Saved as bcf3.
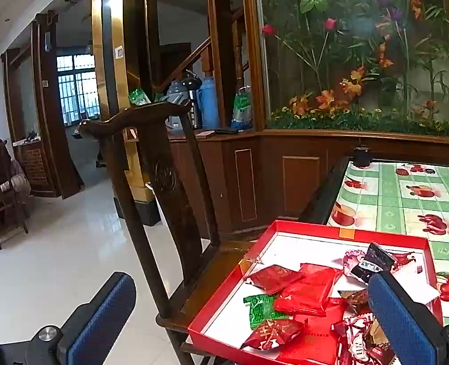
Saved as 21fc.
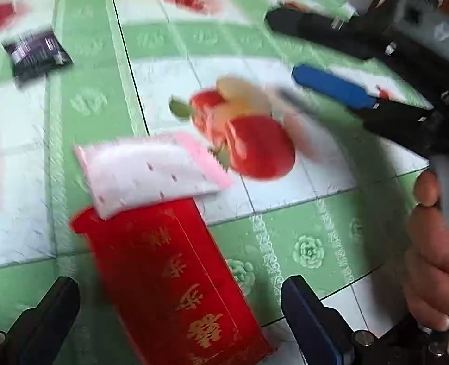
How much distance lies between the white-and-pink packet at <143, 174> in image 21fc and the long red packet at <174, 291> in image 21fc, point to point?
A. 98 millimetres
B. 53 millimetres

B

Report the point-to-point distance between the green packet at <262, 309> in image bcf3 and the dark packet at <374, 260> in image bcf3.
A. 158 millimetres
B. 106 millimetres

A

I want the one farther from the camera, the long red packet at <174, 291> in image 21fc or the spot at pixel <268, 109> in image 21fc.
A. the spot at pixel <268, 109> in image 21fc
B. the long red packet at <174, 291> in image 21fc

A

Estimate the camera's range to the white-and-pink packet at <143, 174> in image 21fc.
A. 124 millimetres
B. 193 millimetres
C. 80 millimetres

A

